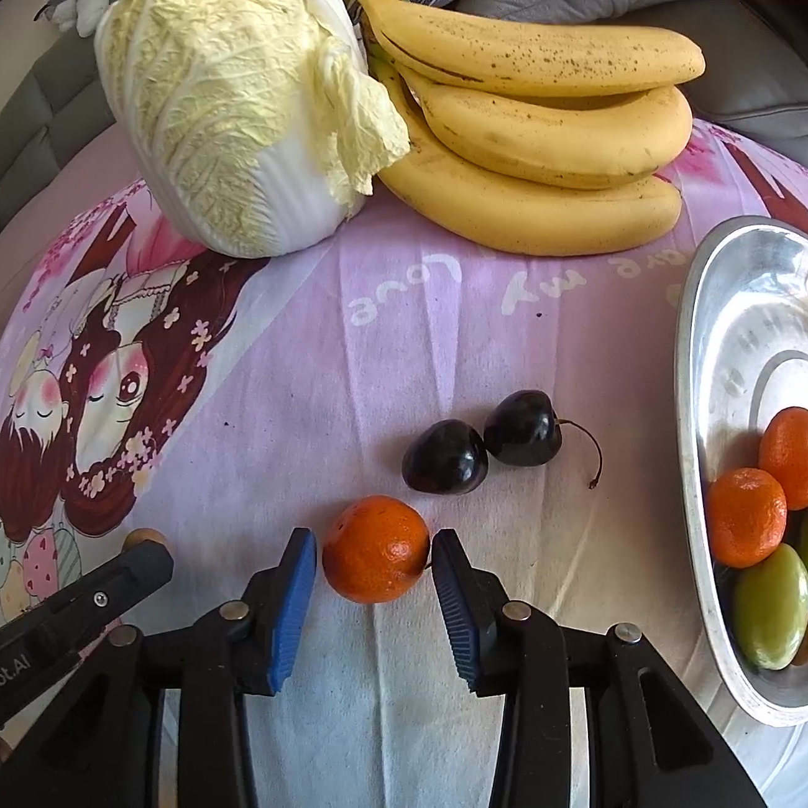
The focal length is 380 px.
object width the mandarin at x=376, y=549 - 0.034 m.
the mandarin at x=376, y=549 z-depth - 0.114 m.
